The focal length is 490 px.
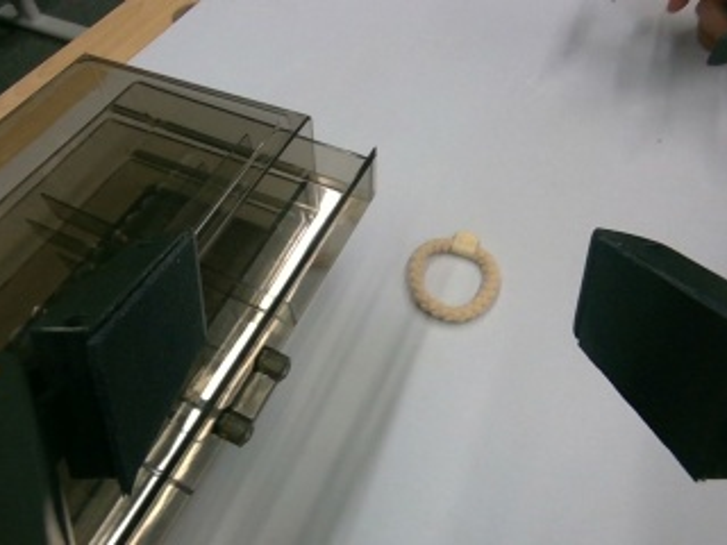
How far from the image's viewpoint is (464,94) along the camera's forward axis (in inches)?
15.55

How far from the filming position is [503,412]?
254 millimetres

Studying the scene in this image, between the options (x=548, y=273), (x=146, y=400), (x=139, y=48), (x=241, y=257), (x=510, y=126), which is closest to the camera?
(x=146, y=400)

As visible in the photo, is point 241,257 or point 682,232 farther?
point 682,232

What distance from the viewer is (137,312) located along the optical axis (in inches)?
2.93

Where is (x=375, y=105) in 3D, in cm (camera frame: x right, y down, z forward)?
(1.0, -13.1, 38.8)

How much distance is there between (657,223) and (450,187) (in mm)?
135

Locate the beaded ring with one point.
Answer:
(453, 278)

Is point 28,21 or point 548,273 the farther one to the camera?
point 28,21

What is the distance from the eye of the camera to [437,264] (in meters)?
0.304

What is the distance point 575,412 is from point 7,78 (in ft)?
5.491

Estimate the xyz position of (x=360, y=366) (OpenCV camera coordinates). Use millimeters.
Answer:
(-2, 51, 268)

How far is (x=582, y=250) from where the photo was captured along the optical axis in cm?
31.0

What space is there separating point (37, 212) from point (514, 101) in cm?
33.6

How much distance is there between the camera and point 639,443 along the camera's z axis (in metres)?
0.245

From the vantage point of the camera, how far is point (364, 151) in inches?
14.17

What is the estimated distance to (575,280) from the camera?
0.978 ft

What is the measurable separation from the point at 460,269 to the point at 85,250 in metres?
0.210
